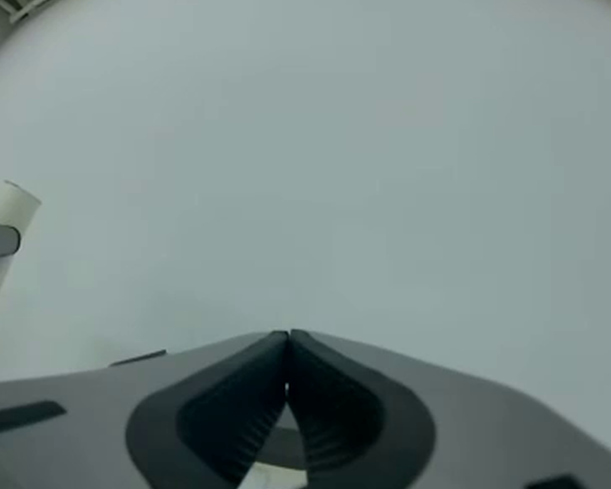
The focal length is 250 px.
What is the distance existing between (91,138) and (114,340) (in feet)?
1.215

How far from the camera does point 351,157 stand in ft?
0.982

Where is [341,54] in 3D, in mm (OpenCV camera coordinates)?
(65, -307, 343)

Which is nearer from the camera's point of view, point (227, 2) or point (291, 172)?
point (291, 172)

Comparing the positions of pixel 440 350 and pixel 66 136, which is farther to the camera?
pixel 66 136

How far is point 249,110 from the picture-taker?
1.082ft

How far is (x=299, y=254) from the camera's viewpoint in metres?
0.277

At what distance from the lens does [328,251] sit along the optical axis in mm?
276

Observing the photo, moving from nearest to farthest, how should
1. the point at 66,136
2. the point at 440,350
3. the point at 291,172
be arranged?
the point at 440,350, the point at 291,172, the point at 66,136

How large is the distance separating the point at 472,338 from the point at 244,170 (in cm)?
33.0

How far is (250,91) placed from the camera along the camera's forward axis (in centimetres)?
33.9

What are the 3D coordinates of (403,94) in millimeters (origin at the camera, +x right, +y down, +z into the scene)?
(147, -211, 316)

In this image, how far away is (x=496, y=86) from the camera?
30.9 centimetres

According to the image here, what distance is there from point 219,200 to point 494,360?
1.204ft

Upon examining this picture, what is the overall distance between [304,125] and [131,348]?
360mm

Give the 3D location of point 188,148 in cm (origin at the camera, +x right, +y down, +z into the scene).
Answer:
(-16.8, -13.5, 32.3)

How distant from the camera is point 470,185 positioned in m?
0.280

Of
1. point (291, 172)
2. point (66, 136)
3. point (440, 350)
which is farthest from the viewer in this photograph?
point (66, 136)

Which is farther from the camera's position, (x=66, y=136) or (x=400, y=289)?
(x=66, y=136)

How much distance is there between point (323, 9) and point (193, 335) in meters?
0.605

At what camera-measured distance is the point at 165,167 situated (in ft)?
1.046

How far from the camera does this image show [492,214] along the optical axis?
270 millimetres

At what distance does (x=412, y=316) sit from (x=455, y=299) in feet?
0.172
